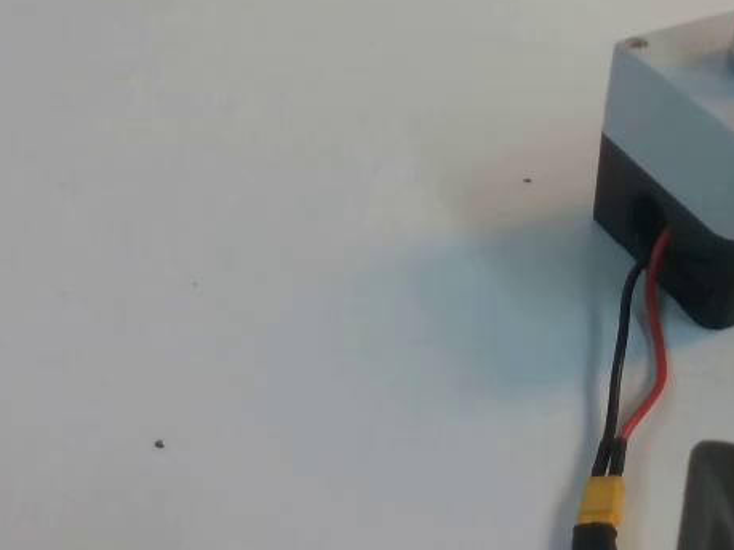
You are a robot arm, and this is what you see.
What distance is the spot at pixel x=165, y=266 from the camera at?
Approximately 34.8 centimeters.
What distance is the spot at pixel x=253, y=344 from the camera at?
Approximately 31.5 centimeters.
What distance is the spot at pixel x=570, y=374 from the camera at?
Approximately 29.4 centimeters.
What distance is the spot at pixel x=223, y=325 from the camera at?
Approximately 32.2 centimeters.
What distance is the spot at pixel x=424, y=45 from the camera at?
Approximately 45.9 centimeters.
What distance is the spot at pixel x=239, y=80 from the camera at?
Approximately 44.7 centimeters.
